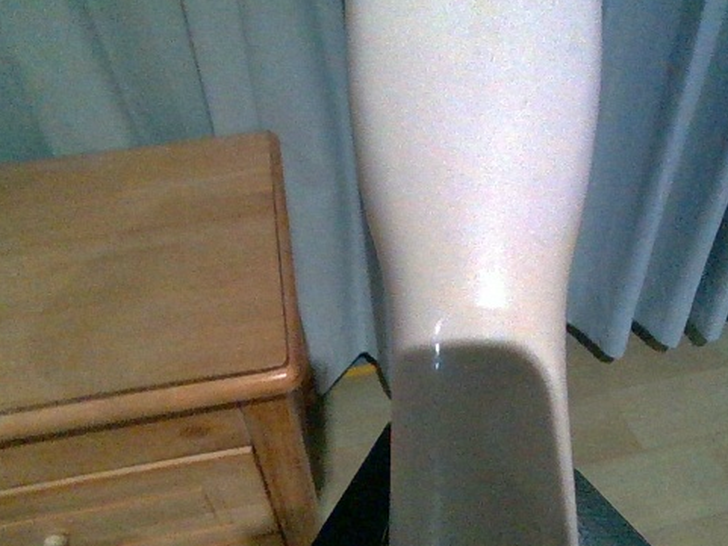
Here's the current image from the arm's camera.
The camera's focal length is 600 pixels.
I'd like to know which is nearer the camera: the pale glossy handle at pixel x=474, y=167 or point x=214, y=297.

The pale glossy handle at pixel x=474, y=167.

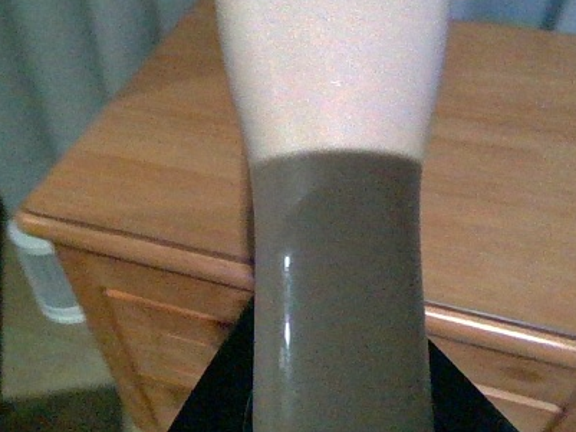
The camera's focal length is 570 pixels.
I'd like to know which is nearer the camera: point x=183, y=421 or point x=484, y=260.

Point x=183, y=421.

